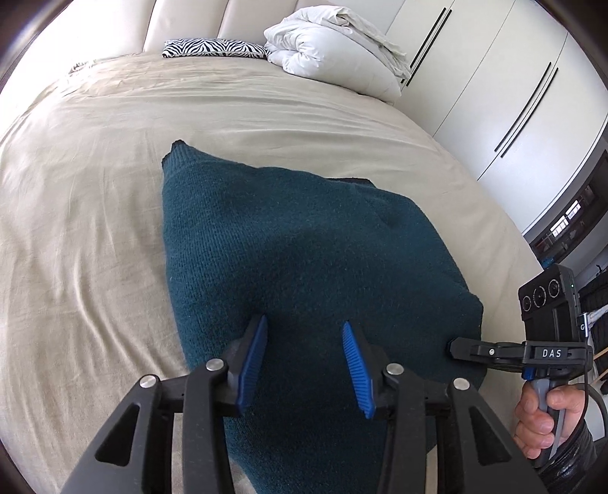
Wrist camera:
Checking: how far is the dark teal knitted sweater at (304, 258) from my camera right now, in centimetres? A rough figure will do. Just the number. (Use NOT_FOUND if it's out of view.) Answer: 13
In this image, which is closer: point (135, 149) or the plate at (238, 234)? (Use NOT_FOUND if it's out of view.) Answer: NOT_FOUND
Tell me the distance between point (135, 239) and point (171, 100). Measure in centimetres. A rough figure will do. Just the number. Answer: 32
What depth would a depth sensor at the camera report for point (155, 268), in centimetres? A rough figure will do. Just the number. Answer: 13
